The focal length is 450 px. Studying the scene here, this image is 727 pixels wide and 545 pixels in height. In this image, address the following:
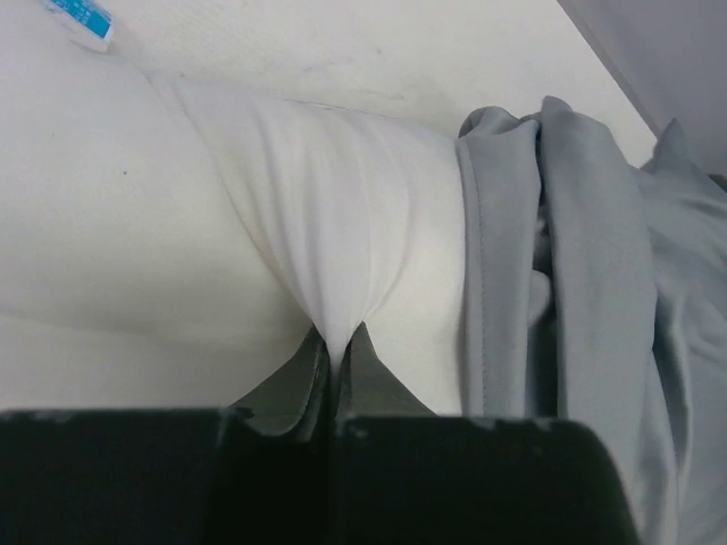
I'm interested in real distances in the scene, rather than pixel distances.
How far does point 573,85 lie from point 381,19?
258 mm

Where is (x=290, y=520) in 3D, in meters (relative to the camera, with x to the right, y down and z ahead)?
(-0.010, 0.033, 0.061)

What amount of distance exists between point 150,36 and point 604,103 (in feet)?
1.618

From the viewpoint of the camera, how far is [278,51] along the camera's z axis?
315 mm

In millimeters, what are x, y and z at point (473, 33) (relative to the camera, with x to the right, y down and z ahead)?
(104, -226, 410)

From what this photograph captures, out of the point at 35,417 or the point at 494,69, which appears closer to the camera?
the point at 35,417

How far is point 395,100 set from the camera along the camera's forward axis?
37.1 cm

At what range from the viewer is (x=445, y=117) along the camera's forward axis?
0.400m

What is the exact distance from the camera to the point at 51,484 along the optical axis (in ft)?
0.100

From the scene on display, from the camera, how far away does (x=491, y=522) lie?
0.029 m

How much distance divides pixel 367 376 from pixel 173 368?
0.190 meters

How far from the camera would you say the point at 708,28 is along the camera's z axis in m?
0.462

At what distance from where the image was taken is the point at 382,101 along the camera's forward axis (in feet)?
1.195

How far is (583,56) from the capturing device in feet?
1.633

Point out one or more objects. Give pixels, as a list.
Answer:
- white pillow [136, 227]

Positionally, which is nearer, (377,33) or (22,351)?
(22,351)

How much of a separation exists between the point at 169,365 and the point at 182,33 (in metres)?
0.207
